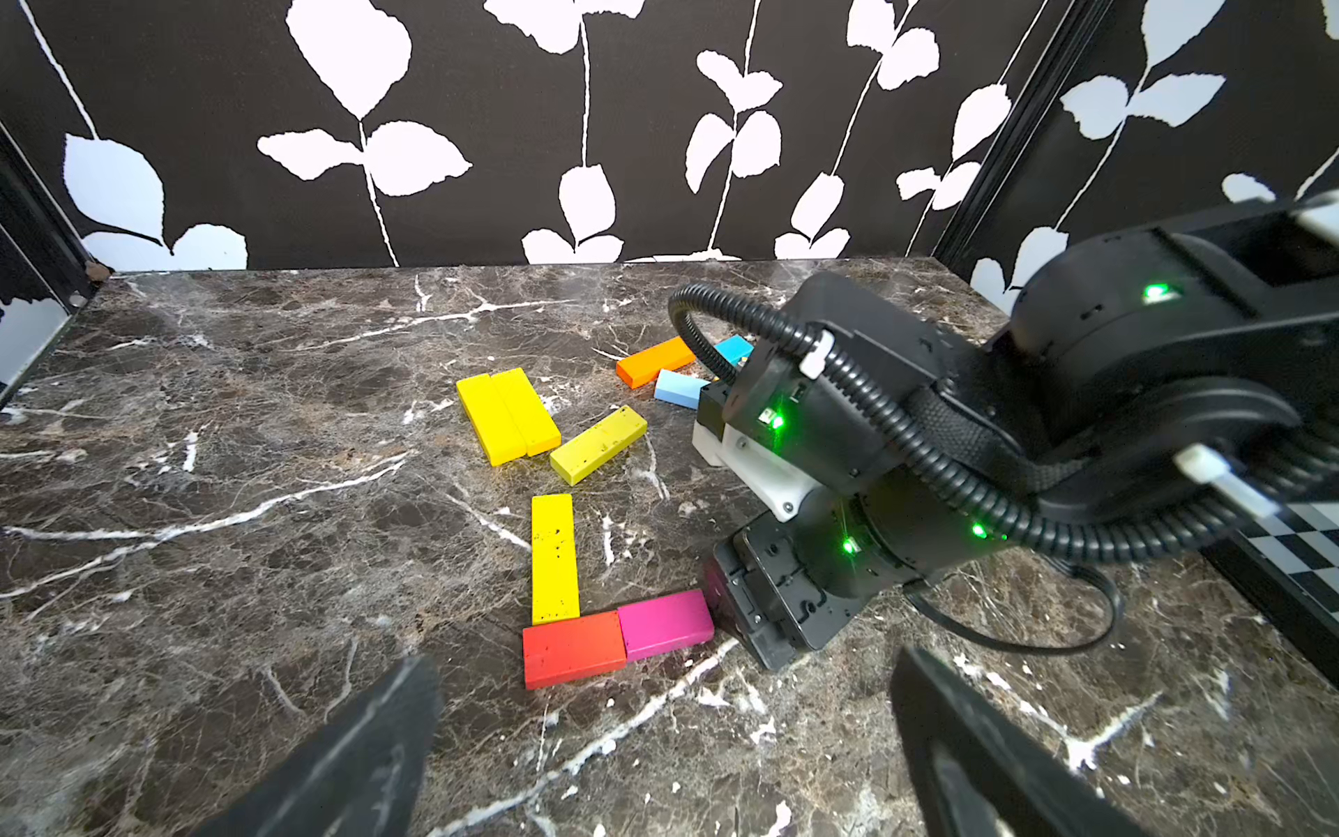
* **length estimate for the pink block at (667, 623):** 5.9 cm
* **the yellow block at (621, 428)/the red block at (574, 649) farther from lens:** the yellow block
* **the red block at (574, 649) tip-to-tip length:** 5.9 cm
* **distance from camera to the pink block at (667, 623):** 30.4 cm
